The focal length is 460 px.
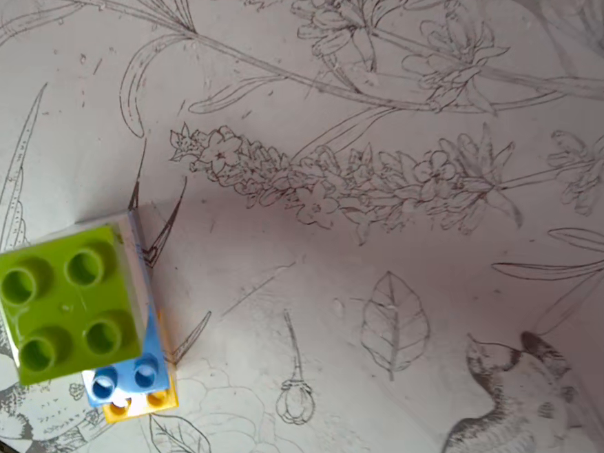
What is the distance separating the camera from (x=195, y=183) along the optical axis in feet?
0.722

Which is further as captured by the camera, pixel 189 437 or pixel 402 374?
pixel 402 374

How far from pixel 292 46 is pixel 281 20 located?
0.012 m

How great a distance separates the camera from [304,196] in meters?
0.236

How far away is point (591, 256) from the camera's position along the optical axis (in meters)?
0.278

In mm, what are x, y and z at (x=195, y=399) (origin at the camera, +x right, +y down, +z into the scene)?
(-53, 82, 227)

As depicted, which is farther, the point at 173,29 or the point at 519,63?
the point at 519,63

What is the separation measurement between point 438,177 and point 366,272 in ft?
0.174

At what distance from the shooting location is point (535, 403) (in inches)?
10.88

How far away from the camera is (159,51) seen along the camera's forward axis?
0.211 m

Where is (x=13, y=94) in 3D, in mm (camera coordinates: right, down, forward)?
(-133, -59, 192)

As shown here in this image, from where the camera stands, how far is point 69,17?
198mm

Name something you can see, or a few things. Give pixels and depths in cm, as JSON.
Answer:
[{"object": "giraffe", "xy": [85, 322], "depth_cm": 10.0}, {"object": "floral tabletop", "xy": [431, 58], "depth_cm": 24.8}]

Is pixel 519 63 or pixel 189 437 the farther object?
pixel 519 63

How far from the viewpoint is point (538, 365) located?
0.903 ft

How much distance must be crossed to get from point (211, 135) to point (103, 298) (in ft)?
0.432

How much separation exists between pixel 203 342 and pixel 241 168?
0.268 ft

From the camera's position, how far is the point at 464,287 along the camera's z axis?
0.857 ft
